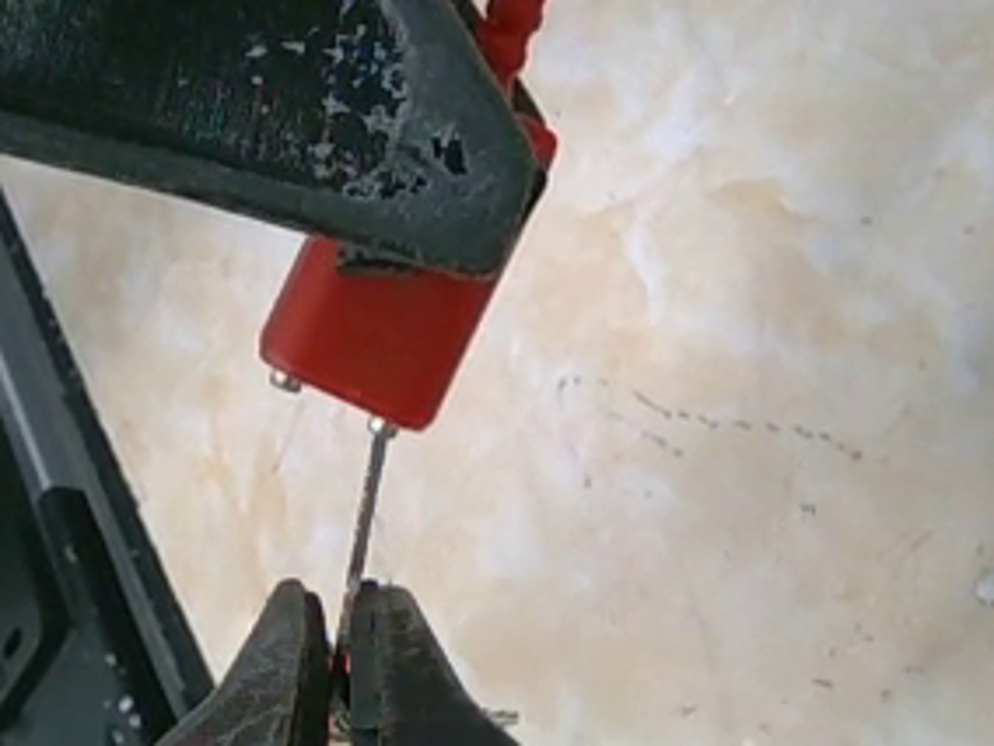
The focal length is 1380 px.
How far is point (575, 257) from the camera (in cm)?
27.7
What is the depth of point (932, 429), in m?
0.216
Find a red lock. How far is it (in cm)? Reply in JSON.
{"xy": [372, 337], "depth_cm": 12.6}
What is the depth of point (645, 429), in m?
0.258
